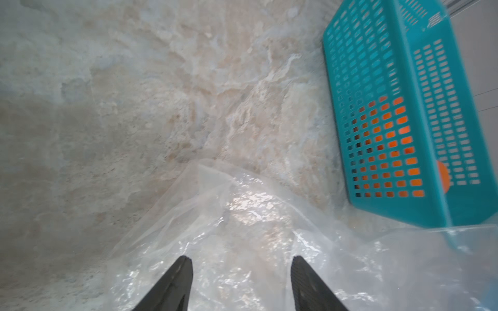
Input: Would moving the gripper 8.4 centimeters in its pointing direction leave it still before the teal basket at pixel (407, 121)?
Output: Yes
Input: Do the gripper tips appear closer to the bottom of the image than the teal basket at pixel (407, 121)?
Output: Yes
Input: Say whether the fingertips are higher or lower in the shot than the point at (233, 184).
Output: Lower
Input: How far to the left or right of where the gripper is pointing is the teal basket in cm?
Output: right 16.9
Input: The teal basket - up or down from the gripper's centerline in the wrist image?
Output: up
